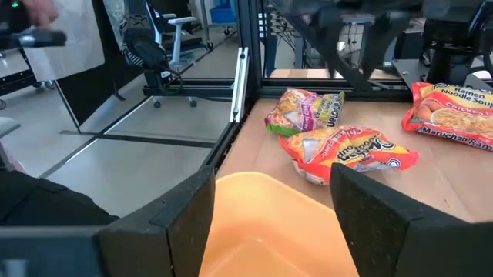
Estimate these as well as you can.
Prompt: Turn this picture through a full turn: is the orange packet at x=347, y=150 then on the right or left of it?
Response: right

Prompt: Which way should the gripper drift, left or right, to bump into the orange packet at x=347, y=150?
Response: right

